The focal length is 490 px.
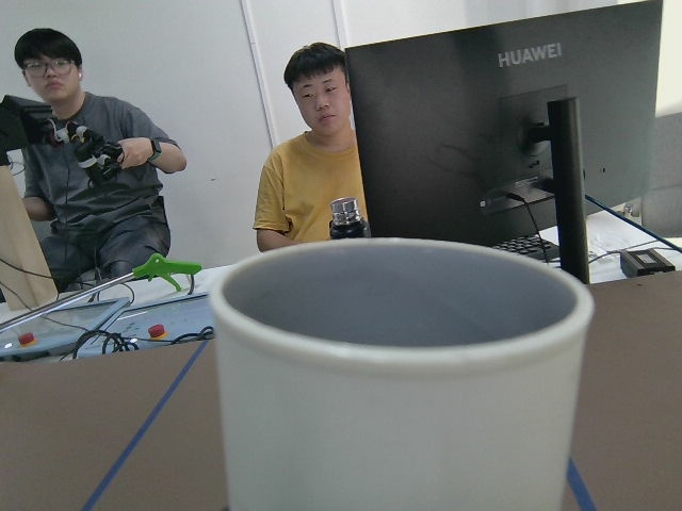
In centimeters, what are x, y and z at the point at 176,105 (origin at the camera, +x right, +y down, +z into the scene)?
(-83.0, -74.1, 246.3)

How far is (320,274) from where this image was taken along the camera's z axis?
14.6cm

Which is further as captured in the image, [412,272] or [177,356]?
[177,356]

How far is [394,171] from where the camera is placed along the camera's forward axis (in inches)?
26.64

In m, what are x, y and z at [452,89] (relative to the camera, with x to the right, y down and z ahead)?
(0.149, -0.222, 0.668)

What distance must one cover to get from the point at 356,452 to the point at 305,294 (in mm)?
68

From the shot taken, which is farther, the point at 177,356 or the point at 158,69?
the point at 158,69

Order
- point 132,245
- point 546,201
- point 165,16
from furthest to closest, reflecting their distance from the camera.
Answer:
point 165,16
point 132,245
point 546,201

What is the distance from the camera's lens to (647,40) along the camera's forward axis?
0.770 meters

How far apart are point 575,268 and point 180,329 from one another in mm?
711

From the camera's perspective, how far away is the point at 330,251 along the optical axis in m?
0.146

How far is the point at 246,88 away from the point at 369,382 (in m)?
2.534

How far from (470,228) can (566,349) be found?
66.4cm

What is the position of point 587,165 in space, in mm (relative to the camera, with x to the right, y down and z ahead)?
(392, -141, 787)

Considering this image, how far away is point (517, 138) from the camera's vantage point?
72.1 centimetres

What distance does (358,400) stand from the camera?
0.081 m

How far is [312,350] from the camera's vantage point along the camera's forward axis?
81 mm

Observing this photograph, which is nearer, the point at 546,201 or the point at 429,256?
the point at 429,256

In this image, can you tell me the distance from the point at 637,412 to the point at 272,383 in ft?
1.398

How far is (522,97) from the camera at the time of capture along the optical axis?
0.706m

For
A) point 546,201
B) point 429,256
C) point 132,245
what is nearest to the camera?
point 429,256

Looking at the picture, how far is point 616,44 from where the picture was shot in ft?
2.444

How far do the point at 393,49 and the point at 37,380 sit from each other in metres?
0.666
